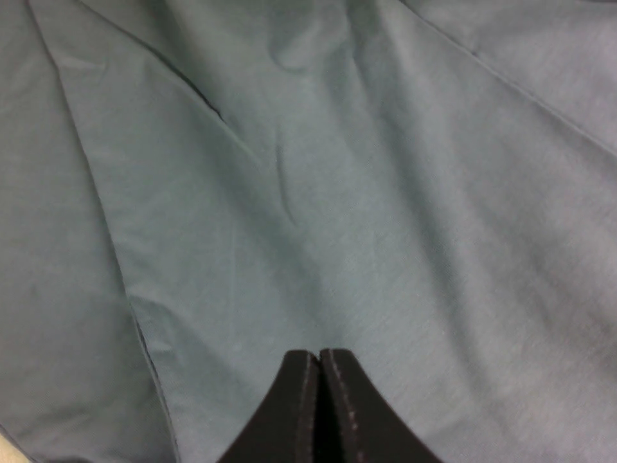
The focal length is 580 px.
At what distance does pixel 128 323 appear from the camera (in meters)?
0.260

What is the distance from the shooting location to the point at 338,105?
267 mm

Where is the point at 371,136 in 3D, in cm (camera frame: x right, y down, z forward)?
(2.8, -4.2, 25.9)

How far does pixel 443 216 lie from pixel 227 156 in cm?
10.3

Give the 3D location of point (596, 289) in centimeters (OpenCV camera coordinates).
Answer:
(10.8, 2.2, 22.2)

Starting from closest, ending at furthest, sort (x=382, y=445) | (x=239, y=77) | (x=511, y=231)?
(x=382, y=445), (x=511, y=231), (x=239, y=77)

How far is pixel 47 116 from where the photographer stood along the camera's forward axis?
309 millimetres

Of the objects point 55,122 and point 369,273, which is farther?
point 55,122

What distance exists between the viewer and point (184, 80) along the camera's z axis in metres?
0.293

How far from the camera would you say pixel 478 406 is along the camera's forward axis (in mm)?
218

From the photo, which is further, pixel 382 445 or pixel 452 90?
pixel 452 90

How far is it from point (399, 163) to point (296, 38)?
83 millimetres

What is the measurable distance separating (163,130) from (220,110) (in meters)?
0.030

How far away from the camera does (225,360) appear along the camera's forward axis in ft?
0.798

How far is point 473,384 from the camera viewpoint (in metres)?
0.221

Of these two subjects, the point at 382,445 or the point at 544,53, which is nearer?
the point at 382,445

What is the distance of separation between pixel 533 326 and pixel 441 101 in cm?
10.2

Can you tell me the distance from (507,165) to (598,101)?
4.5 cm

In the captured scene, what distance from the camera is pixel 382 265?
9.48 inches

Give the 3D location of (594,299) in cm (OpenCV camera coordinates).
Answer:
(10.7, 2.6, 22.1)

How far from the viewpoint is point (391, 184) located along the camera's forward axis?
0.250 m

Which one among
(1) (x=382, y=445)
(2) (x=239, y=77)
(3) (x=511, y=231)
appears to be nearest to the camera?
(1) (x=382, y=445)
